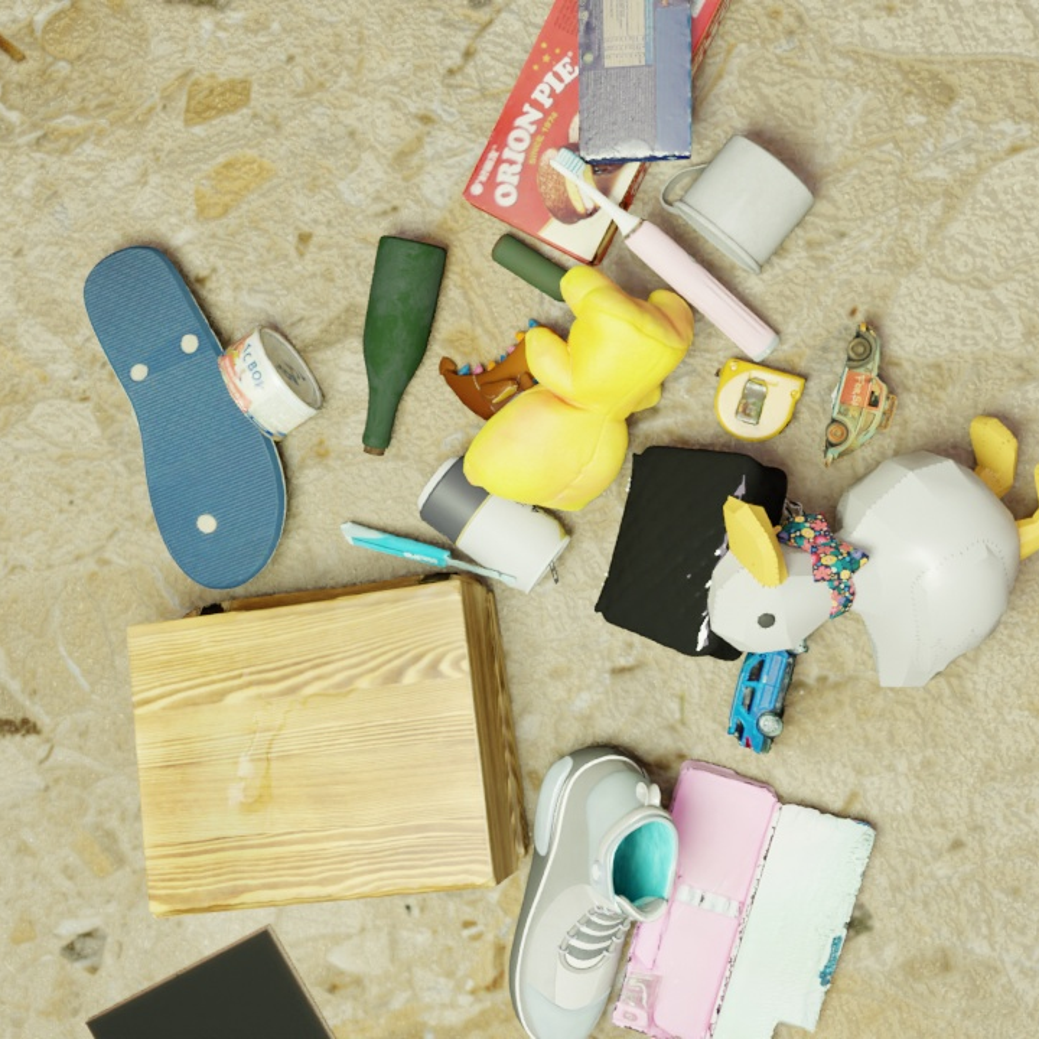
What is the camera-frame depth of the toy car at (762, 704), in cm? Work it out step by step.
Opposite edges: (784, 650), (754, 752)
Actual size parallel to the image plane ≈ 8.3 cm
Size in pixels = √((784 − 754)² + (752 − 650)²) = 106 px
Focal length ≈ 1320 px
Depth = focal length × actual size ÷ size in pixels = 1320 × 8.3 ÷ 106 = 103.4 cm
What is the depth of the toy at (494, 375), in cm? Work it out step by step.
Opposite edges: (440, 373), (524, 345)
Actual size parallel to the image plane ≈ 7.1 cm
Size in pixels = √((524 − 440)² + (373 − 345)²) = 89 px
Depth = focal length × actual size ÷ size in pixels = 1320 × 7.1 ÷ 89 = 105.3 cm
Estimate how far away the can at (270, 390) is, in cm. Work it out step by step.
Opposite edges: (237, 341), (300, 425)
Actual size parallel to the image plane ≈ 8.5 cm
Size in pixels = √((300 − 237)² + (425 − 341)²) = 105 px
Depth = focal length × actual size ÷ size in pixels = 1320 × 8.5 ÷ 105 = 106.9 cm
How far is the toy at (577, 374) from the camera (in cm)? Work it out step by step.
Opposite edges: (663, 290), (540, 507)
Actual size parallel to the image plane ≈ 18.7 cm
Size in pixels = √((663 − 540)² + (507 − 290)²) = 249 px
Depth = focal length × actual size ÷ size in pixels = 1320 × 18.7 ÷ 249 = 99.1 cm
